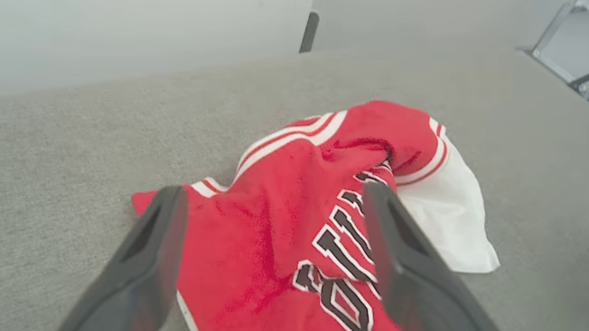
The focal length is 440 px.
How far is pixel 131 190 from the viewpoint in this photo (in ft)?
1.039

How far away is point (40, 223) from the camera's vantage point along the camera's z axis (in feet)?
0.940

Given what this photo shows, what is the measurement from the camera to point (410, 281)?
7.6 centimetres

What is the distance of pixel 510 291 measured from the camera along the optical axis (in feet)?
1.120

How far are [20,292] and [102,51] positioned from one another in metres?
0.417

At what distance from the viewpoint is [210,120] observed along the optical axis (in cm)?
38.6

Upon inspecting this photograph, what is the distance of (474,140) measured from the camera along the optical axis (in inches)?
17.74

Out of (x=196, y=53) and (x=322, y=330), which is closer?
(x=322, y=330)

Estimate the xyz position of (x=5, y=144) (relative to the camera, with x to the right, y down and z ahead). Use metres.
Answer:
(-0.217, -0.015, 0.325)

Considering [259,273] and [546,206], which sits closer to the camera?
[259,273]

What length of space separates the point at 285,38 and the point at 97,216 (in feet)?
1.813

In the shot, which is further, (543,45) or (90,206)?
(543,45)

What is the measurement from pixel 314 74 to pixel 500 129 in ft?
0.675

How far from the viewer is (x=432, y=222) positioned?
0.335m

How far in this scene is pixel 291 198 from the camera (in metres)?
0.253

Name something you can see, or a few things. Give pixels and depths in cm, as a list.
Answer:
- garment (300, 246): 23.6 cm

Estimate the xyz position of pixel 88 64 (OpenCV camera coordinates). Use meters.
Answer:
(-0.284, -0.139, 0.590)

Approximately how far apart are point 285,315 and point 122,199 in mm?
150
